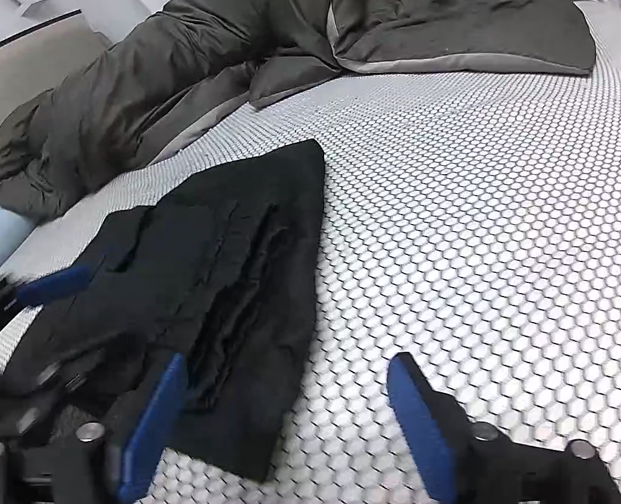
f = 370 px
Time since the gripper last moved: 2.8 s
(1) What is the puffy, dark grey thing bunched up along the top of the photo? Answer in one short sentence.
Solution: It is a quilted duvet.
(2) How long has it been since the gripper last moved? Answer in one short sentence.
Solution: It has been 2.8 s since the gripper last moved.
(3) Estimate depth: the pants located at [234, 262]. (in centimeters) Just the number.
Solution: 27.9
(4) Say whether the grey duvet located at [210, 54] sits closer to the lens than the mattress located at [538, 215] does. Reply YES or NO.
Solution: NO
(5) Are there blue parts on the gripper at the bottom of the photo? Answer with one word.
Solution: Yes
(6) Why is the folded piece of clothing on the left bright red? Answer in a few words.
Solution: It's black, not red.
